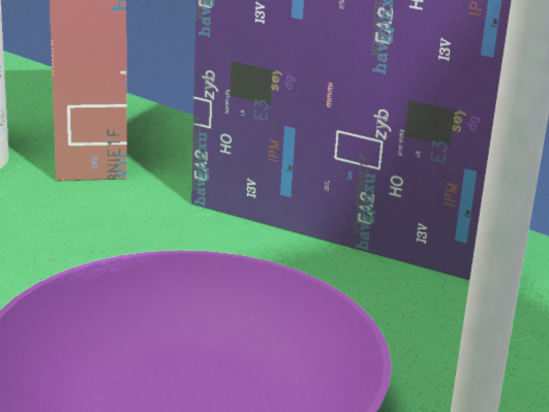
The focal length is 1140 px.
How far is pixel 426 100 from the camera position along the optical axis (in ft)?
1.707

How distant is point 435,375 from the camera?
18.64 inches

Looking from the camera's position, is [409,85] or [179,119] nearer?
[409,85]

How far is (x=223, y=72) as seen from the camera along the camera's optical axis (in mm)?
564

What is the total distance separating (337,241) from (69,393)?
180 millimetres

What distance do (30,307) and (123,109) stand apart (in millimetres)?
178

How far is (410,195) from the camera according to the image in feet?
1.781

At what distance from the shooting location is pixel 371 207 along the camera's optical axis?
55.5cm

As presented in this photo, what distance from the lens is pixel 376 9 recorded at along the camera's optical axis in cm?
51.4

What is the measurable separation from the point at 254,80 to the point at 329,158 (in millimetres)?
53

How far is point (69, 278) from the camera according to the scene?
0.475 m

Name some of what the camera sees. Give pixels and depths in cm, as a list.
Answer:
- bowl (182,357): 46.8 cm

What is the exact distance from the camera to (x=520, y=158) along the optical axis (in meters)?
0.239

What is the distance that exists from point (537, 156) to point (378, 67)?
0.290m

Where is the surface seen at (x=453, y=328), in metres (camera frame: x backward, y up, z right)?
(-0.507, -0.055, 0.080)

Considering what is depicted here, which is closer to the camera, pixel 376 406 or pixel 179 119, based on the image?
pixel 376 406

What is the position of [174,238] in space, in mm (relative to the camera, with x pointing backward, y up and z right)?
(-570, -16, -50)

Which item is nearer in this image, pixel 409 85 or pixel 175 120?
pixel 409 85
